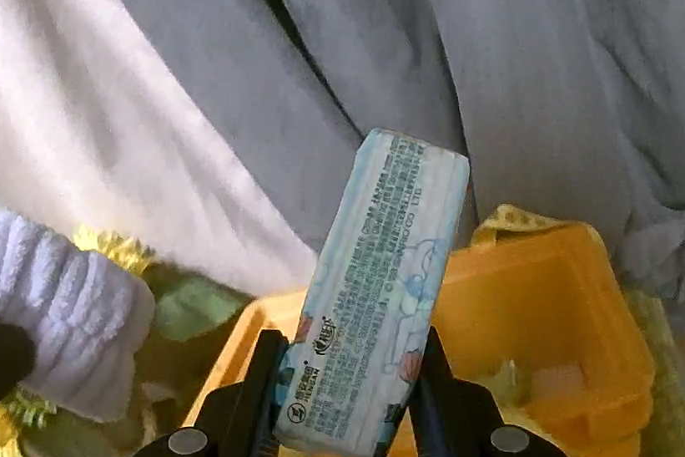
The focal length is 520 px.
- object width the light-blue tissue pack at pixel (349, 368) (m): 0.026
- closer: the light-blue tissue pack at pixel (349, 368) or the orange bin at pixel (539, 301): light-blue tissue pack
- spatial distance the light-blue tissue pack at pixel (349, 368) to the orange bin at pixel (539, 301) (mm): 338
